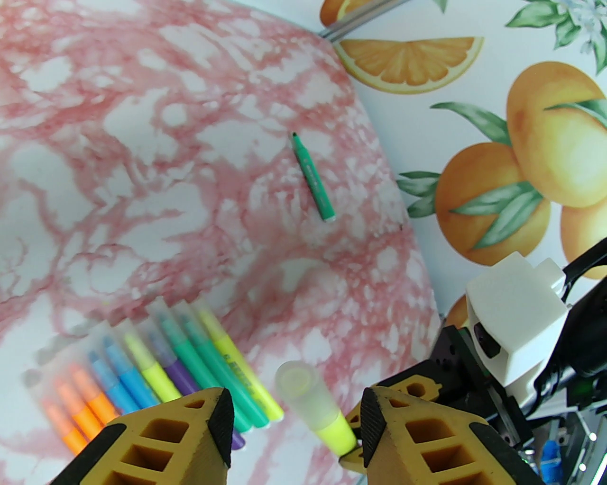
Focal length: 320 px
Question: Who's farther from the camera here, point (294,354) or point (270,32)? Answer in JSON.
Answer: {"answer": "point (270,32)"}

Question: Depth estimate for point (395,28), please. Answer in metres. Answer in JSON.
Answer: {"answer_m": 0.561}

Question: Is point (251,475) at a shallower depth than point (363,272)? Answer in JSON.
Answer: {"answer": true}

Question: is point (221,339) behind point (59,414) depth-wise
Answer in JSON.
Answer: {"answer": true}

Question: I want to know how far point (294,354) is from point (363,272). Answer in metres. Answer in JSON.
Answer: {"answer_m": 0.183}

